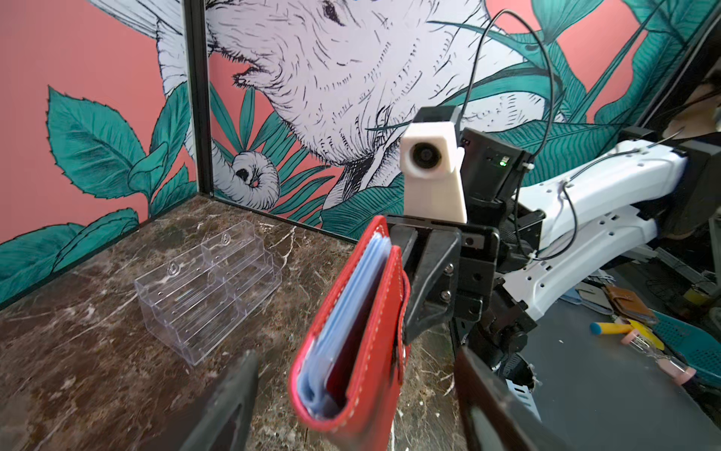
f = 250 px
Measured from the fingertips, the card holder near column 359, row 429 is 0.7 inches away.
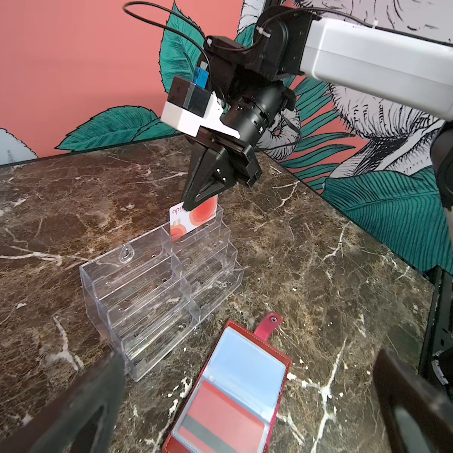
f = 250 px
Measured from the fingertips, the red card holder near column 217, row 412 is 9.8 inches away.
